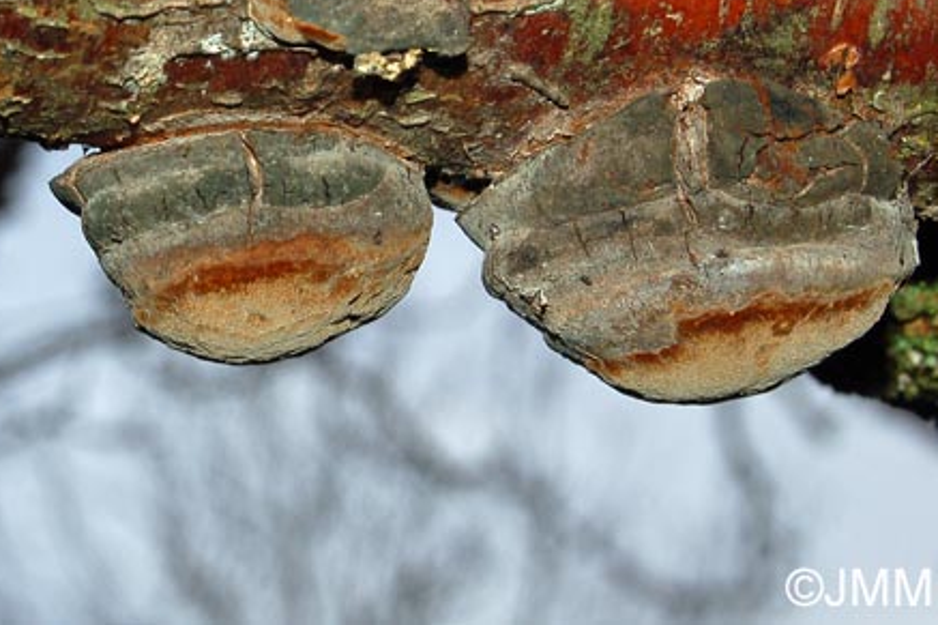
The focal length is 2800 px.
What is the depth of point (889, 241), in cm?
32.5
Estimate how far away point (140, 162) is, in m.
0.316
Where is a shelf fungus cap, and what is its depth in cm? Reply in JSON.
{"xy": [700, 239], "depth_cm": 31.6}
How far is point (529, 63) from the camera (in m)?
0.314
